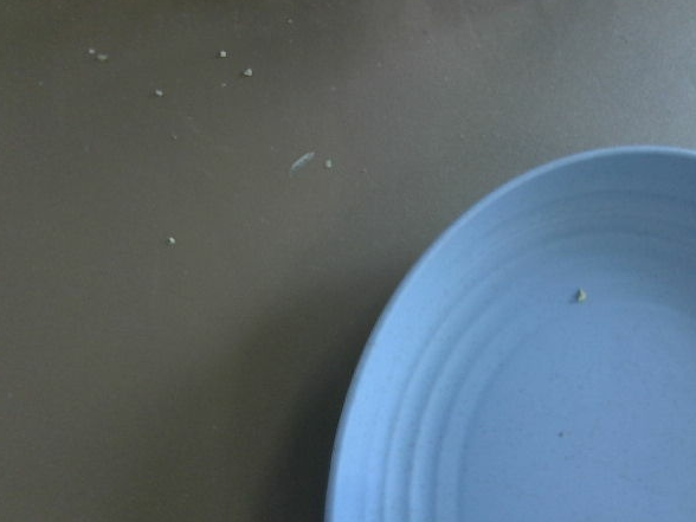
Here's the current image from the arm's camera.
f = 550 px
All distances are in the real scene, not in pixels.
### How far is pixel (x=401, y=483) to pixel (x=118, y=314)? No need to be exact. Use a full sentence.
The vector from pixel (x=401, y=483) to pixel (x=118, y=314) has a length of 95mm.

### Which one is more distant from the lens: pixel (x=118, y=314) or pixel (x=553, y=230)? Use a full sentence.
Between pixel (x=118, y=314) and pixel (x=553, y=230), the one lying at greater depth is pixel (x=553, y=230).

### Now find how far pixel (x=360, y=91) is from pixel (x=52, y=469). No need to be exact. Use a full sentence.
The straight-line distance between pixel (x=52, y=469) and pixel (x=360, y=91) is 149mm.

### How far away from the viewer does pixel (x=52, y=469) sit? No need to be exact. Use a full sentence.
From the lens, pixel (x=52, y=469) is about 146mm away.

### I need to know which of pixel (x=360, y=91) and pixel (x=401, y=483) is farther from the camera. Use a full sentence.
Ranking pixel (x=360, y=91) and pixel (x=401, y=483) by depth, the farther comes out as pixel (x=360, y=91).

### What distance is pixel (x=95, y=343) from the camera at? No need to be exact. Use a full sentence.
Seen from the camera, pixel (x=95, y=343) lies at a depth of 156mm.

